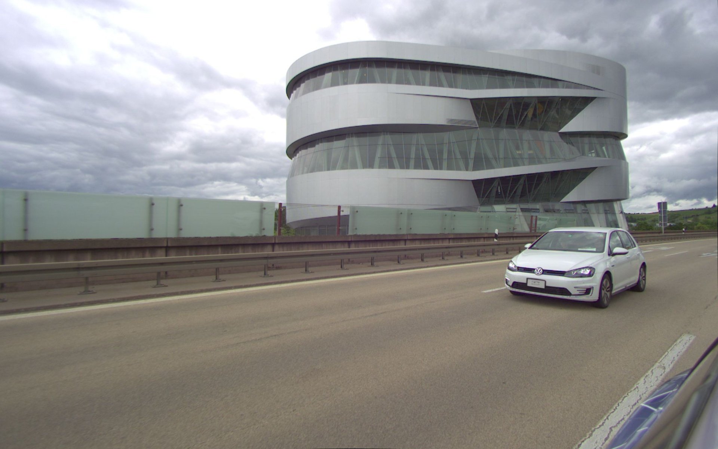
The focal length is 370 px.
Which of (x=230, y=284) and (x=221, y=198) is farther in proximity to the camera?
(x=221, y=198)

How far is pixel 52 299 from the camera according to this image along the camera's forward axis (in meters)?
6.72

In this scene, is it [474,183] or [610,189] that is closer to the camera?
[474,183]

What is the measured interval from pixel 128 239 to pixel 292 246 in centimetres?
453

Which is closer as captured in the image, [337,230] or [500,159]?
[337,230]

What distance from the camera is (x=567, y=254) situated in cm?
707

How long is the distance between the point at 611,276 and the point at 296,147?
70.5 metres

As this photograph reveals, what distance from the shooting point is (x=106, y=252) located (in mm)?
8590

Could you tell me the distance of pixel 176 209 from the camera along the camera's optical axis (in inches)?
375

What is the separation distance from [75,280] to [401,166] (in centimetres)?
5751

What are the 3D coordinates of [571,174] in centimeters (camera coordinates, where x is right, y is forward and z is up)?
(4360, 7433, 882)

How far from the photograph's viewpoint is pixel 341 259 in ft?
42.8

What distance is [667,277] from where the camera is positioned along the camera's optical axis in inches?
412

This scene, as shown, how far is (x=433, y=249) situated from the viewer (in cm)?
1422

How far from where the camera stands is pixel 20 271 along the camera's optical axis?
6693 mm

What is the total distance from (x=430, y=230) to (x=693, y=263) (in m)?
10.2

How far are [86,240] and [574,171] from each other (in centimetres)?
8319

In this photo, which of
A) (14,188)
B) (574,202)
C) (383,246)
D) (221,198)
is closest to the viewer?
(14,188)

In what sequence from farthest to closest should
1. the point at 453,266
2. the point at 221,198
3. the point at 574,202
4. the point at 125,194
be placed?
the point at 574,202 → the point at 453,266 → the point at 221,198 → the point at 125,194

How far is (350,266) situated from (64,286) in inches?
292

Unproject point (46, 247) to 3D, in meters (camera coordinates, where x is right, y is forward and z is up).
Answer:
(-6.46, 7.81, -0.56)

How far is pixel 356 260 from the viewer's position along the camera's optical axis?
13452 millimetres

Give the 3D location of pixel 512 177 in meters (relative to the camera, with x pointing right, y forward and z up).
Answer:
(29.34, 68.75, 7.60)
